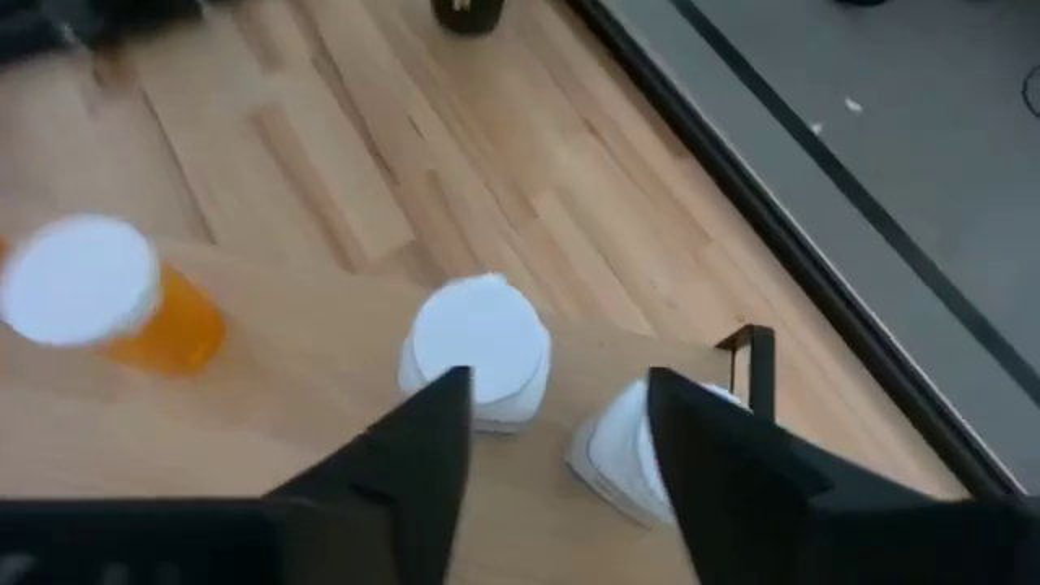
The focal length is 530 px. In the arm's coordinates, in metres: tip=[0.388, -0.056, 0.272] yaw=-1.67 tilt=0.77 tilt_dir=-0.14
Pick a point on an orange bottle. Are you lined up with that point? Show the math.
Orange bottle: at (91, 291)
Spot straight below the gripper: (526, 457)
Error right in the picture ≈ -0.146 m
Error up in the picture ≈ 0.041 m
Picture right, in the arm's axes = (cos(yaw), sin(yaw)) = (cos(-1.67), sin(-1.67)) = (-0.099, -0.995)
Picture up, in the arm's axes = (-sin(yaw), cos(yaw)) = (0.995, -0.099)
Move = error right × picture right + error up × picture up = -0.146 × (-0.099, -0.995) + 0.041 × (0.995, -0.099) = (0.055, 0.141) m
New position = tip + move = (0.388, -0.056) + (0.055, 0.141) = (0.443, 0.085) m
Distance to move = √(0.055² + 0.141²) = 0.151 m
Lined up (within 0.02 m)? 0.151 ≥ 0.02, so no
